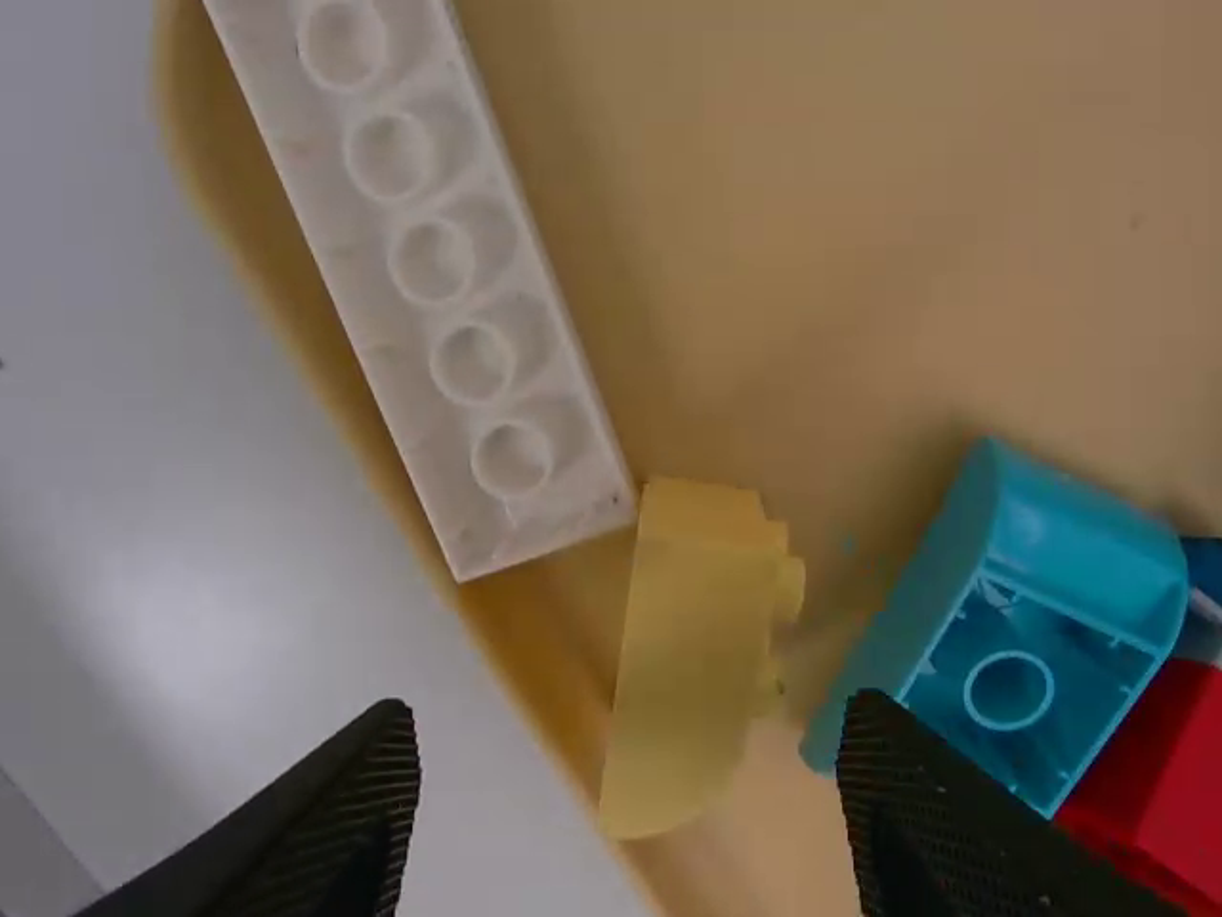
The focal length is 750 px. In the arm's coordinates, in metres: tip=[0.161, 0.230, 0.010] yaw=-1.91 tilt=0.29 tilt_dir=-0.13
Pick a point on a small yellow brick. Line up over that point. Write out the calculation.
Small yellow brick: at (690, 652)
Spot straight below the gripper: (636, 685)
Gap right in the picture ≈ 0.007 m
Gap up in the picture ≈ 0.006 m
Picture right, in the arm's axes = (cos(yaw), sin(yaw)) = (cos(-1.91), sin(-1.91)) = (-0.333, -0.943)
Picture up, in the arm's axes = (-sin(yaw), cos(yaw)) = (0.943, -0.333)
Move = gap right · picture right + gap up · picture up = 0.007 · (-0.333, -0.943) + 0.006 · (0.943, -0.333) = (0.003, -0.009) m
New position = tip + move = (0.161, 0.230) + (0.003, -0.009) = (0.164, 0.221) m
Distance to move = √(0.003² + (-0.009)²) = 0.009 m
Already lined up (within 0.02 m)? 0.009 < 0.02, so yes
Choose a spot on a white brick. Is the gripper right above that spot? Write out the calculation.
White brick: at (424, 256)
Spot straight below the gripper: (636, 685)
Gap right in the picture ≈ -0.034 m
Gap up in the picture ≈ 0.062 m
Picture right, in the arm's axes = (cos(yaw), sin(yaw)) = (cos(-1.91), sin(-1.91)) = (-0.333, -0.943)
Picture up, in the arm's axes = (-sin(yaw), cos(yaw)) = (0.943, -0.333)
Move = gap right · picture right + gap up · picture up = -0.034 · (-0.333, -0.943) + 0.062 · (0.943, -0.333) = (0.070, 0.011) m
New position = tip + move = (0.161, 0.230) + (0.070, 0.011) = (0.231, 0.241) m
Distance to move = √(0.070² + 0.011²) = 0.071 m
Lined up (within 0.02 m)? 0.071 ≥ 0.02, so no
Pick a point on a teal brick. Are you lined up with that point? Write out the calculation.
Teal brick: at (1012, 631)
Spot straight below the gripper: (636, 685)
Gap right in the picture ≈ 0.057 m
Gap up in the picture ≈ 0.006 m
Picture right, in the arm's axes = (cos(yaw), sin(yaw)) = (cos(-1.91), sin(-1.91)) = (-0.333, -0.943)
Picture up, in the arm's axes = (-sin(yaw), cos(yaw)) = (0.943, -0.333)
Move = gap right · picture right + gap up · picture up = 0.057 · (-0.333, -0.943) + 0.006 · (0.943, -0.333) = (-0.013, -0.056) m
New position = tip + move = (0.161, 0.230) + (-0.013, -0.056) = (0.148, 0.174) m
Distance to move = √((-0.013)² + (-0.056)²) = 0.057 m
Lined up (within 0.02 m)? 0.057 ≥ 0.02, so no
